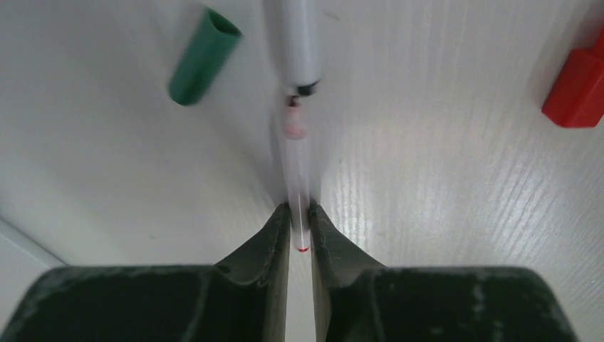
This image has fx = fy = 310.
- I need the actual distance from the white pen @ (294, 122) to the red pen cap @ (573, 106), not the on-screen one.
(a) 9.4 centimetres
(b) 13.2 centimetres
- (a)
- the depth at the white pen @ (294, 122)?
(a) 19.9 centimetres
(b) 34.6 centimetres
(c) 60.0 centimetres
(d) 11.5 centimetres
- (d)
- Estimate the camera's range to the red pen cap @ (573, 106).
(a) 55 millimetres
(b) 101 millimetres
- (b)
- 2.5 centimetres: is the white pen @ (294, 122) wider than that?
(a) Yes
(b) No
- (b)
